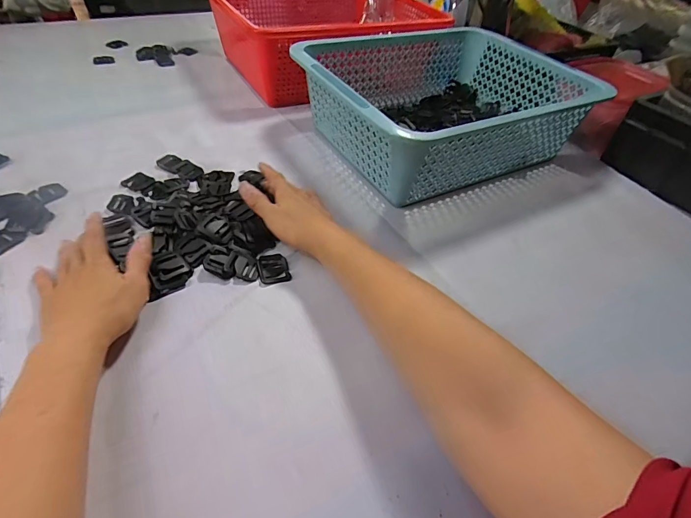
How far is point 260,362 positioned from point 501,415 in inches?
7.81

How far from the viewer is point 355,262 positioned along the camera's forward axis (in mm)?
336

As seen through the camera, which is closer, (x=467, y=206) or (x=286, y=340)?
(x=286, y=340)

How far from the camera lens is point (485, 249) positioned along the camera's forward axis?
0.460 metres

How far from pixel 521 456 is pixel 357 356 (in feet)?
0.530

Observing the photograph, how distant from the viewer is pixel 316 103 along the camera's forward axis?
56.8 cm

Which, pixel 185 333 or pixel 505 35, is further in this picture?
pixel 505 35

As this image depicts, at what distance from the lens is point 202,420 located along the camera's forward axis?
29.7cm

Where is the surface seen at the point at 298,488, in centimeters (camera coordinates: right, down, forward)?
(-3.2, 15.7, 26.9)

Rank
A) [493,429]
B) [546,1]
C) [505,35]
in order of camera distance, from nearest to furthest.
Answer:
[493,429], [505,35], [546,1]

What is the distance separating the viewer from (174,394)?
30.9 centimetres

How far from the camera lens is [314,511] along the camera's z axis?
0.260 metres

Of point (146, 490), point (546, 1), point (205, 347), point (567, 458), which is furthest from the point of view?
point (546, 1)

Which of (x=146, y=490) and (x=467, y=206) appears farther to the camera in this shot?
(x=467, y=206)

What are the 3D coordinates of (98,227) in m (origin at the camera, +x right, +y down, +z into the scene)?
(-0.234, -0.030, 0.372)

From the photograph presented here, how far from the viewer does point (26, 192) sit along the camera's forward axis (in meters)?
0.452

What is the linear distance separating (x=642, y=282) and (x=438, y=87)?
0.460m

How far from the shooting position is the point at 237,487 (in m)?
0.267

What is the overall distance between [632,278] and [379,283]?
0.370 m

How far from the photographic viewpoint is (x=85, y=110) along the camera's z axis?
594 mm

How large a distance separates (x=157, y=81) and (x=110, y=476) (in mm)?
649

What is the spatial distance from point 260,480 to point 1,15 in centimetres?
115.6

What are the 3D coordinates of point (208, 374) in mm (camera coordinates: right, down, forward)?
(-113, 95, 323)
